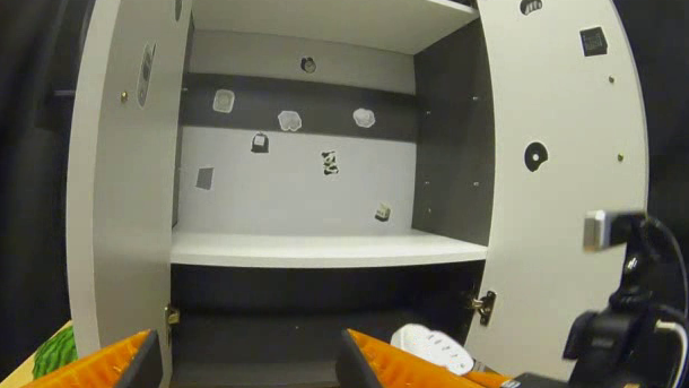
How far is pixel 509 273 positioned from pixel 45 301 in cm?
108.3

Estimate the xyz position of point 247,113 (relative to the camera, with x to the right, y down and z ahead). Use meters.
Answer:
(-0.186, -0.180, 0.672)

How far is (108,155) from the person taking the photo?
0.151 meters

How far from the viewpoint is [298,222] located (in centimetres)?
72.6

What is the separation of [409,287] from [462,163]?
32.2 cm

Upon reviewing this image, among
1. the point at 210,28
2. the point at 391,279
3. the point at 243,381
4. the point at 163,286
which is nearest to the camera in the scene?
the point at 163,286

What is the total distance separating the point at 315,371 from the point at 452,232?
359 millimetres

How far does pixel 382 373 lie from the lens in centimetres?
12.1

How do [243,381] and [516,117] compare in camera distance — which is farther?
[516,117]

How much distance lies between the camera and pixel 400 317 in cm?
68.4

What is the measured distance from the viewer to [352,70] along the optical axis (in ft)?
2.429

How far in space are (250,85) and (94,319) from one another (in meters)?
0.627

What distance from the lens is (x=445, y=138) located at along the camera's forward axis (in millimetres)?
677

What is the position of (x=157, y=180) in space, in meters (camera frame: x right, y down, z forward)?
(-0.158, -0.012, 0.277)

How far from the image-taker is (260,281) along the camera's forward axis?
0.668 metres

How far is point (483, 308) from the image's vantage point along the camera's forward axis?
500 mm

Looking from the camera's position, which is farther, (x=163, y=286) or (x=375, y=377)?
(x=163, y=286)
